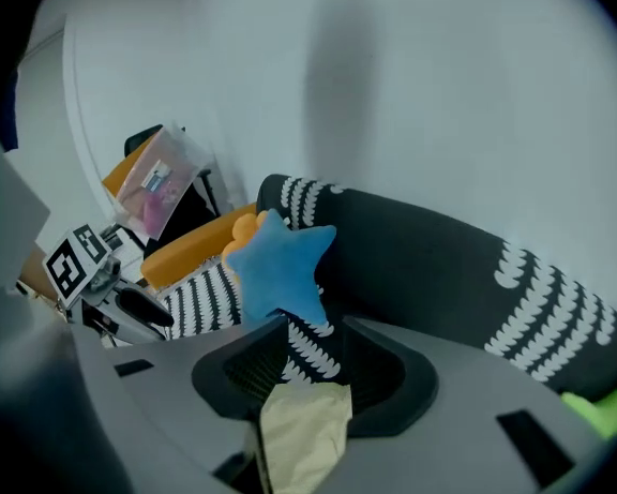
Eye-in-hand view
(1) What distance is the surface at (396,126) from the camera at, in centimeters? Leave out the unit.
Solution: 23.5
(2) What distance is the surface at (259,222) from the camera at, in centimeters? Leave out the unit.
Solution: 60.1
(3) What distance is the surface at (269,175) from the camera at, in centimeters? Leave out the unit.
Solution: 69.1
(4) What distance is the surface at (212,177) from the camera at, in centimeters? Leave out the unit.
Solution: 117.4
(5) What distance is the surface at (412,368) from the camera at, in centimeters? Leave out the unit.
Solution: 4.8
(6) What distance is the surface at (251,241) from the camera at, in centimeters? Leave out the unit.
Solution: 46.2
